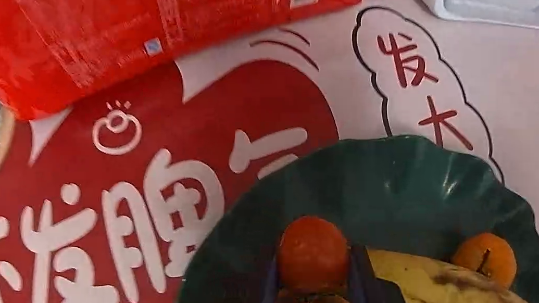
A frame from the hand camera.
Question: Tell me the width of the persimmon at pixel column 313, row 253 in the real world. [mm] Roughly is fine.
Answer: 25 millimeters

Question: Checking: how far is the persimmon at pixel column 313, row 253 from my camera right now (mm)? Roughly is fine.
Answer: 107 millimeters

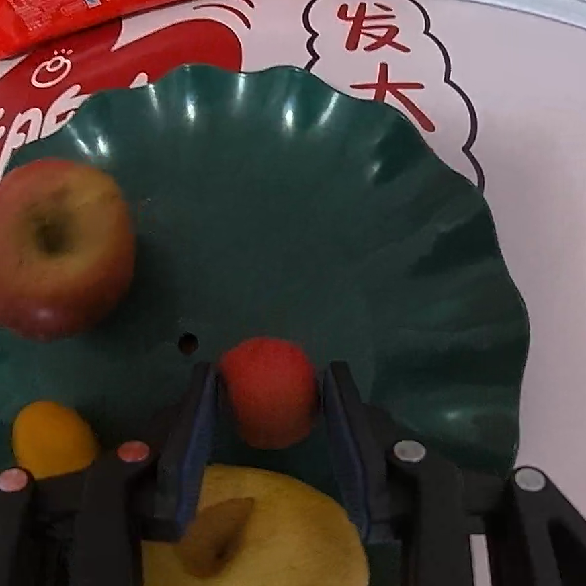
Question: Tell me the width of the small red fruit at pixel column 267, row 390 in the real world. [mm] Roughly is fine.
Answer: 26 millimeters

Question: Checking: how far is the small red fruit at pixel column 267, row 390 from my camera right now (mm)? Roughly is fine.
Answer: 113 millimeters

